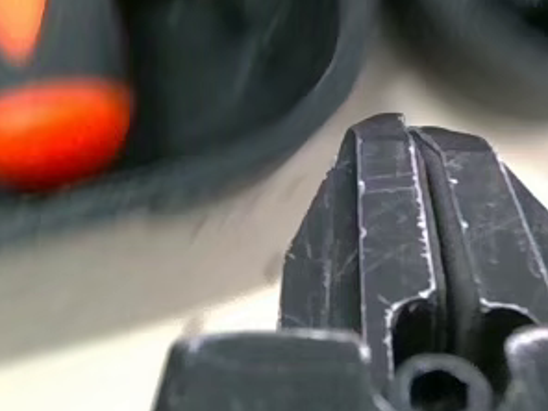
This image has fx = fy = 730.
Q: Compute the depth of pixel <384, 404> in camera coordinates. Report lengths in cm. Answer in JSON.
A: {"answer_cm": 4.9}
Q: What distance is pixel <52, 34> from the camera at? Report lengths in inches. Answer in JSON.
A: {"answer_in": 4.3}
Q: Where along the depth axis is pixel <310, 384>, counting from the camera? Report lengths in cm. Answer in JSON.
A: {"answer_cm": 5.0}
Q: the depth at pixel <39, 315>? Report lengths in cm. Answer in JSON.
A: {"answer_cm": 14.3}
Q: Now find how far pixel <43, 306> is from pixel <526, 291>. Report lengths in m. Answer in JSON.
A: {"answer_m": 0.103}
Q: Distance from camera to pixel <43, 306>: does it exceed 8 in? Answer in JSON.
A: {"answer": false}
